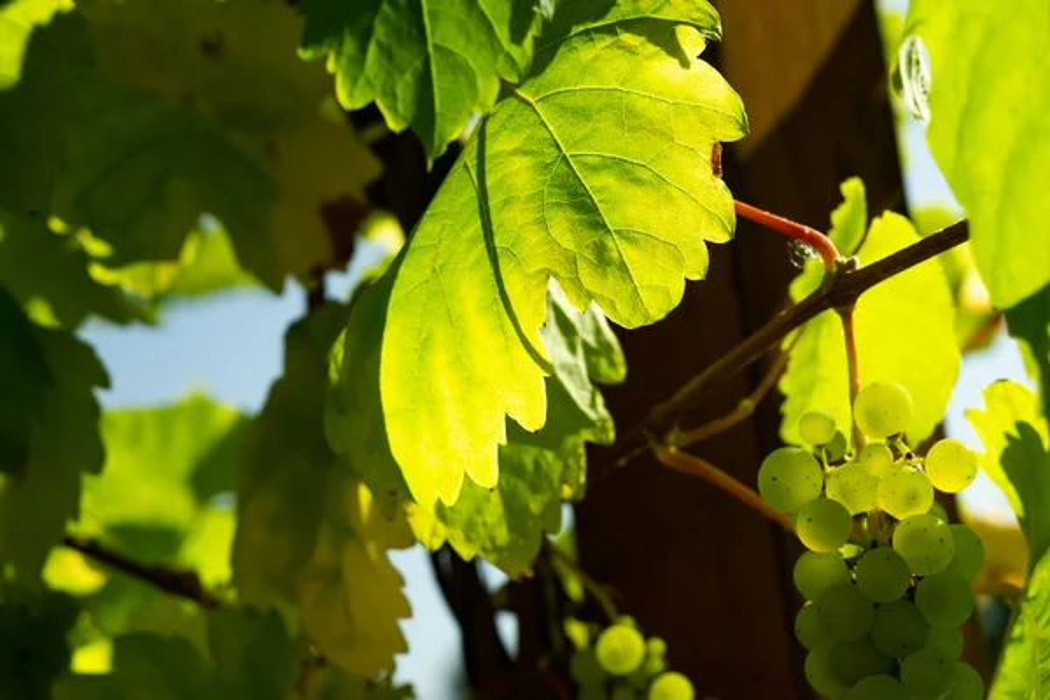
Q1. Depth reading at the point at (503, 319)? Report lengths in centimetres.
A1. 39.7 centimetres

Q2. how far away is the vine stem located at (784, 326) from the grape leaf located at (317, 517)
Report lengths in centimetres.
A2. 15.6 centimetres

Q3. Judging by depth only, is the grape leaf located at (317, 517) nearer to the viewer than the vine stem located at (784, 326)? Return a boolean.
A3. false

Q4. what is distance of the yellow-green leaf located at (881, 335) to the camera
Report lengths in centimetres.
A4. 45.0 centimetres

Q5. Of the two, the point at (595, 102) and the point at (501, 525), which one is farther back?
A5. the point at (501, 525)

Q6. The unripe green grape located at (790, 478) is how far from the camera? Report lengths in centimetres.
A6. 39.9 centimetres

